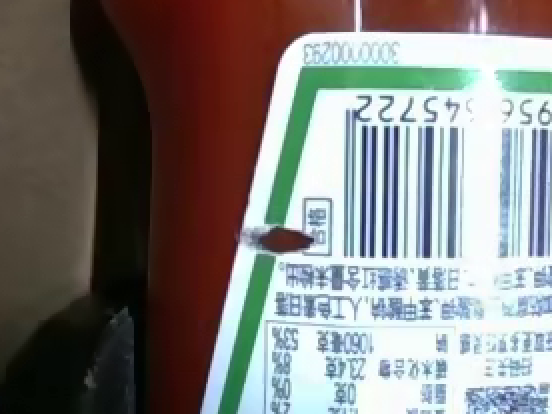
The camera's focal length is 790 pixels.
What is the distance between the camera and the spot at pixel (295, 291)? About 6.8 centimetres.
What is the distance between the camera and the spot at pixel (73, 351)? About 7.2 centimetres.
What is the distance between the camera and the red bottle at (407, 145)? About 6.6 centimetres.
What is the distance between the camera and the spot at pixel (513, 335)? About 6.7 centimetres.
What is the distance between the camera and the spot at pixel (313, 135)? About 6.7 centimetres.
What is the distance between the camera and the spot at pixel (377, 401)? About 6.6 centimetres.
